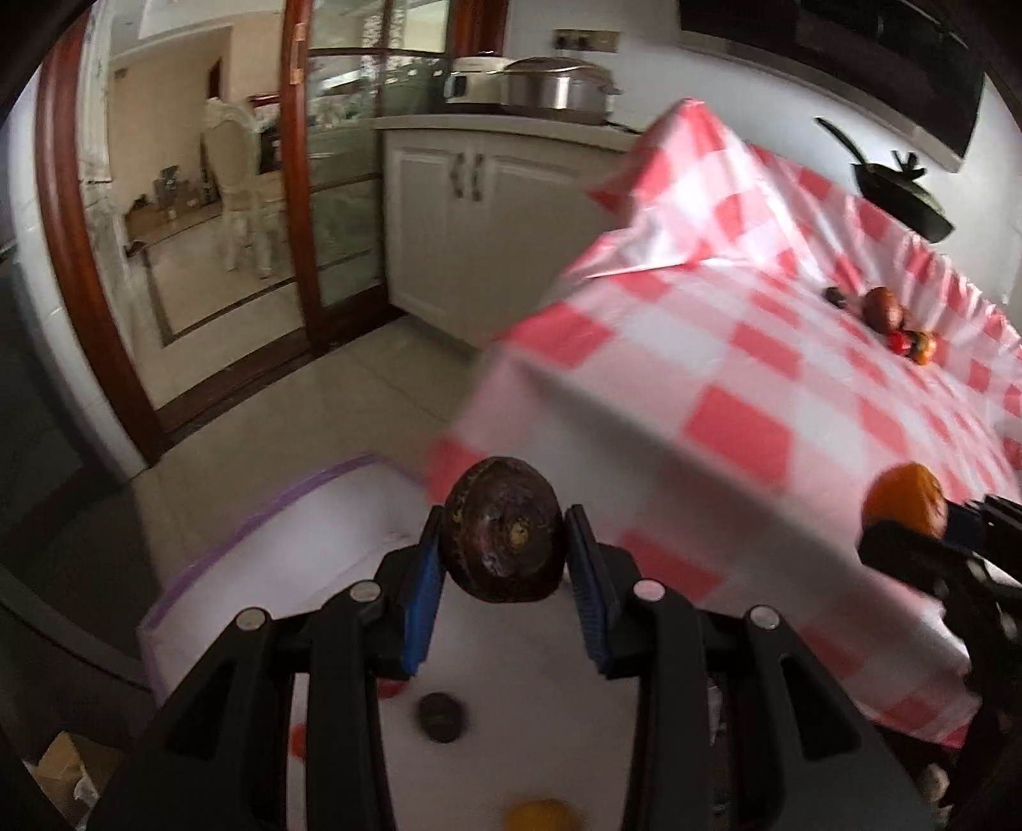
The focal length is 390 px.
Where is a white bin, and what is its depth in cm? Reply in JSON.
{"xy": [307, 557], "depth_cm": 27.2}
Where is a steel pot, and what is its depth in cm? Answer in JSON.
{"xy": [556, 90], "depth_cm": 72.8}
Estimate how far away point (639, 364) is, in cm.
18.8
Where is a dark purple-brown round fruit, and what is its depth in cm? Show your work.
Location: (505, 531)
Edge pixels: (503, 458), (503, 603)
Apparent size = 603 - 458 = 145 px
Actual size ≈ 4.0 cm
Depth = focal length × actual size / apparent size = 390 × 4.0 / 145 = 10.8 cm
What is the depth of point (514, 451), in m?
0.18
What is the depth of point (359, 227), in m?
1.25
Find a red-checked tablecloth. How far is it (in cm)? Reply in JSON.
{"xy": [767, 384], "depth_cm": 19.4}
